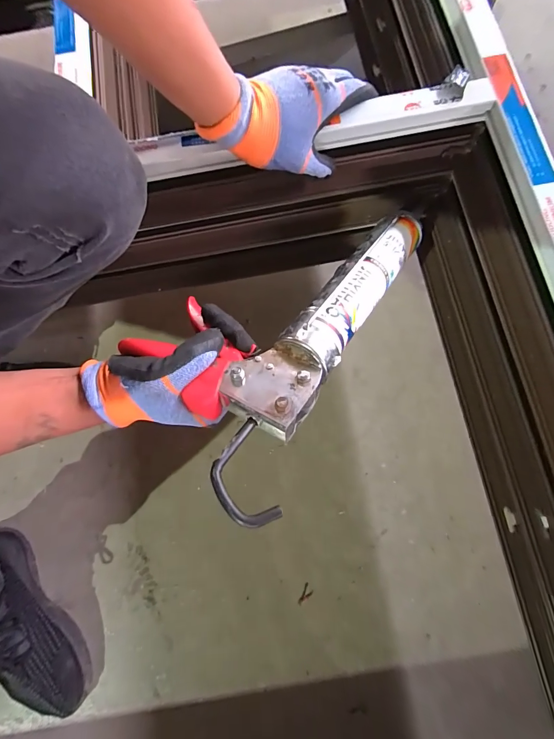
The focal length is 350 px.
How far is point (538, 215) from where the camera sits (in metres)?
0.316

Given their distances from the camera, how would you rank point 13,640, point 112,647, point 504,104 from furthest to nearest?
point 112,647
point 13,640
point 504,104

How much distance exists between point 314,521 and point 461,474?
9.23 inches

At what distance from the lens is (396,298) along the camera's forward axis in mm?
615

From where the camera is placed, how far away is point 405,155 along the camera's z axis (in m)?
0.389

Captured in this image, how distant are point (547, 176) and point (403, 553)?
496mm

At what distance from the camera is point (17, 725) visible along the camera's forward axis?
478 millimetres

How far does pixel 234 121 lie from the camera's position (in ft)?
0.954

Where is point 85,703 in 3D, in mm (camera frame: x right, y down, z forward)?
(-274, 477, 498)

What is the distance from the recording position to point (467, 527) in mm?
517

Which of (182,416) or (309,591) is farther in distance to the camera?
(309,591)

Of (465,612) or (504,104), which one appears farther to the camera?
(465,612)

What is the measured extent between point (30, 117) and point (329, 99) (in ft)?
0.776

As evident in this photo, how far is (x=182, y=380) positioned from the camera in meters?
0.261

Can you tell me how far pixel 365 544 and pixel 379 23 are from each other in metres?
0.797

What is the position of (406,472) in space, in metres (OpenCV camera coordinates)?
(0.202, 0.162, 0.545)

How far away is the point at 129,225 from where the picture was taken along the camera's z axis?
0.289 metres

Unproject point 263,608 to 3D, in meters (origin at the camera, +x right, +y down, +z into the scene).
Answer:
(-0.019, 0.351, 0.511)

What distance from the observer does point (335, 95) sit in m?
0.315

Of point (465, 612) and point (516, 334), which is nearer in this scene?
point (516, 334)

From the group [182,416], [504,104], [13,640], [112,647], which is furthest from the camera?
[112,647]

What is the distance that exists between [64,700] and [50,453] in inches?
13.55

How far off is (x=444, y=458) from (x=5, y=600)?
0.647m
